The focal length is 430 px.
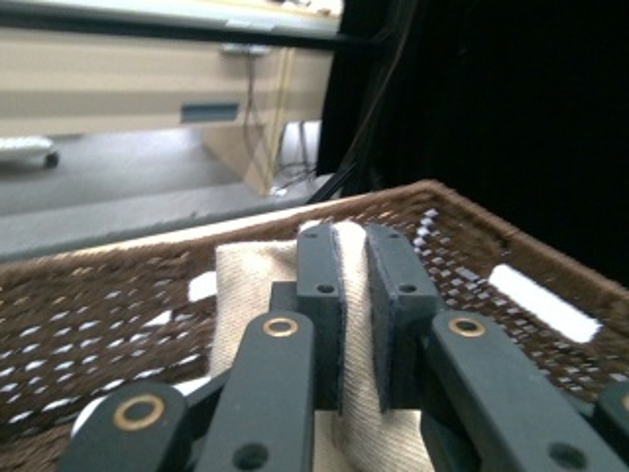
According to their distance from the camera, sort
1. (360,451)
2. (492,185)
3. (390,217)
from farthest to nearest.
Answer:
1. (492,185)
2. (390,217)
3. (360,451)

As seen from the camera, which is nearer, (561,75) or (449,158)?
(561,75)

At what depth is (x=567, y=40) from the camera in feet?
3.832

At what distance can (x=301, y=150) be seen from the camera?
6.456ft

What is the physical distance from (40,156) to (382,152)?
1351 millimetres

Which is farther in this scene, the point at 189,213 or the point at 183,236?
the point at 189,213

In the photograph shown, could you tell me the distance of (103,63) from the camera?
48.56 inches

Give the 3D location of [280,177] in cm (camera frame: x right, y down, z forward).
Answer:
(-15.5, -26.0, 191.7)

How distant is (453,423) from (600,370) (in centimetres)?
29.7

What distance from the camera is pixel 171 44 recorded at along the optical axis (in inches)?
51.81

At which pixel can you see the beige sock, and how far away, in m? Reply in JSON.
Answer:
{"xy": [358, 333], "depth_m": 0.096}

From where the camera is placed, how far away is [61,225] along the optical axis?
1.415 m

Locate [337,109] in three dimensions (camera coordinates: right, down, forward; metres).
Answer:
(0.083, -0.469, 1.580)

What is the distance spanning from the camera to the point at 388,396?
0.281ft

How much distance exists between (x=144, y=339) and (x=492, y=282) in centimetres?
26.9

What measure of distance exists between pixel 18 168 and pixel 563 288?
75.59 inches

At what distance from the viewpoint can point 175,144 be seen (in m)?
2.111

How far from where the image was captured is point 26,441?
238 mm
